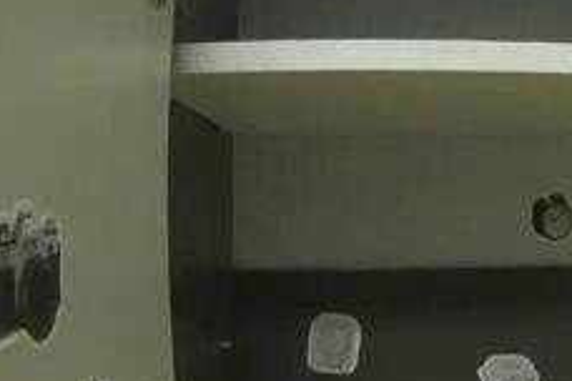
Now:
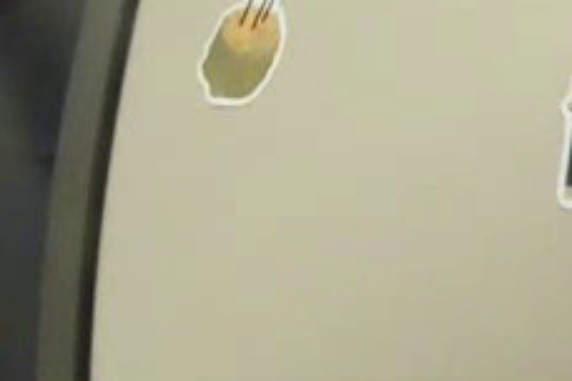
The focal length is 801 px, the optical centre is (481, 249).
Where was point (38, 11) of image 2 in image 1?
hidden
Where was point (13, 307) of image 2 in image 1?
hidden
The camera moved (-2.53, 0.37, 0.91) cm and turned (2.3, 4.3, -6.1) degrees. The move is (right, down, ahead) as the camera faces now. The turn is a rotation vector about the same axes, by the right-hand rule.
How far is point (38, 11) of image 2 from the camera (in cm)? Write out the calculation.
Same point in image 1: hidden, so can't triangulate
Estimated depth ~ 53.5 cm
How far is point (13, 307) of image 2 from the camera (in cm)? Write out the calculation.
Same point in image 1: hidden, so can't triangulate
Estimated depth ~ 53.9 cm
